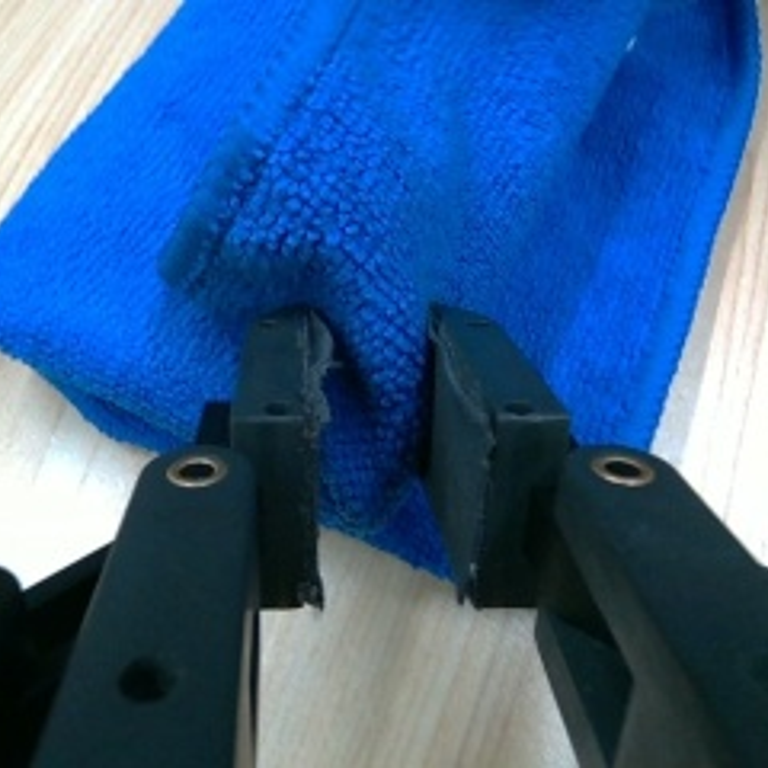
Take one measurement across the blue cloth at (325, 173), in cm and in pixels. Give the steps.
Real span ≈ 12.6 cm
Opposite edges: (120, 86), (686, 326)
Span in pixels = √((686 - 120)² + (326 - 86)²) = 615 px
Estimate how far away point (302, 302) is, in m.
0.10
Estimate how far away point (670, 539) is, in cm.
6.4
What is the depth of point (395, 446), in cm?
10.2
